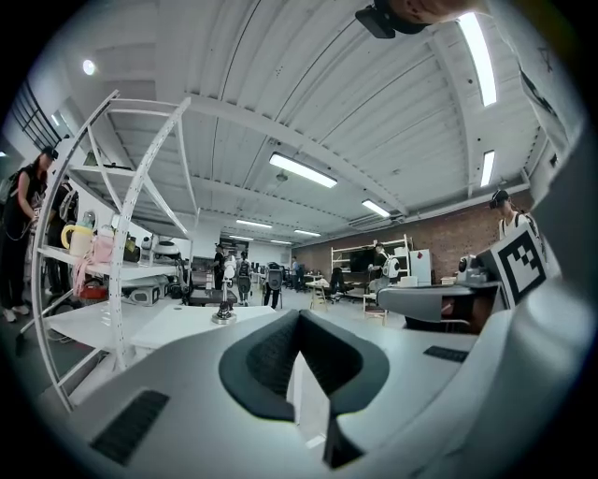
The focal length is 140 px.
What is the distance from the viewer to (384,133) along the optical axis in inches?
58.96

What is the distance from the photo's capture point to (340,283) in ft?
14.324

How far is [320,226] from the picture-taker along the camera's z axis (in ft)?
18.013

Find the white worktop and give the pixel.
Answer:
(173,326)

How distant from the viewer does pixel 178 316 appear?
0.623 m

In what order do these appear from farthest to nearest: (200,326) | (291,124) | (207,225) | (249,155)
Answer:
(207,225), (249,155), (291,124), (200,326)

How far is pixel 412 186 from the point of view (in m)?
2.578

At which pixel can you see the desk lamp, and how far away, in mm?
(222, 310), 716 mm

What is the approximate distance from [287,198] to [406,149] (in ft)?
9.212

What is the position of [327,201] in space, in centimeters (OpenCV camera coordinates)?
(81.9, -94.9, 369.1)

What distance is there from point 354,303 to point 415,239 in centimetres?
268.9

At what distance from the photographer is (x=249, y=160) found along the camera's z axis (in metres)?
2.213

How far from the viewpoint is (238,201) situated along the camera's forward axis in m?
3.747

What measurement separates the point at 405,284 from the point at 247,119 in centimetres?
449.0

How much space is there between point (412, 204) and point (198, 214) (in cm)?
513.6

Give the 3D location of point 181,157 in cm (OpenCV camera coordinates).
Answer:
(-86.9, -59.7, 80.3)

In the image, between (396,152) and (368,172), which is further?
(368,172)

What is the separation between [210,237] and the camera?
16.035 ft

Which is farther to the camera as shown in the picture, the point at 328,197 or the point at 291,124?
the point at 328,197
